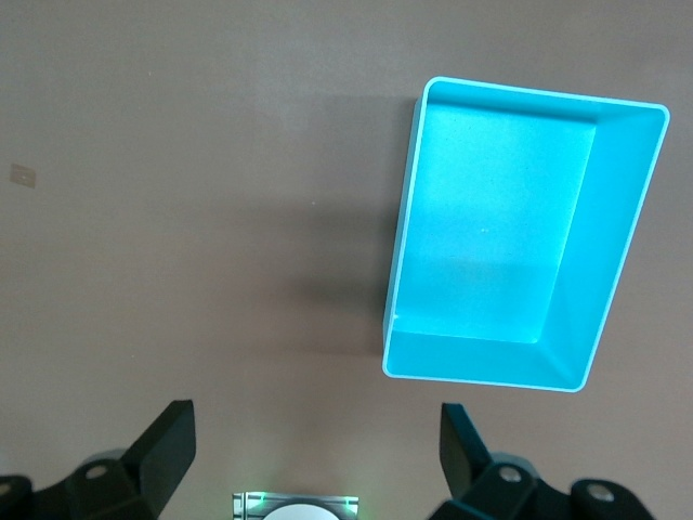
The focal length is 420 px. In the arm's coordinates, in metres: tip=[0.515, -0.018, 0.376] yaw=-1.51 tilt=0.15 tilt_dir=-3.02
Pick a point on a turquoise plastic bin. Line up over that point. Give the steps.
Turquoise plastic bin: at (523, 194)
Going straight down, the gripper lands at: (334, 230)
Error right in the image ≈ 0.236 m
Error up in the image ≈ 0.043 m
Image right, in the arm's axes = (cos(yaw), sin(yaw)) = (cos(-1.51), sin(-1.51)) = (0.061, -0.998)
Image up, in the arm's axes = (-sin(yaw), cos(yaw)) = (0.998, 0.061)
Move = error right × image right + error up × image up = 0.236 × (0.061, -0.998) + 0.043 × (0.998, 0.061) = (0.057, -0.233) m
New position = tip + move = (0.515, -0.018) + (0.057, -0.233) = (0.572, -0.251) m
Distance to move = √(0.057² + (-0.233)²) = 0.240 m
Lined up before the move (within 0.02 m)? 0.240 ≥ 0.02, so no
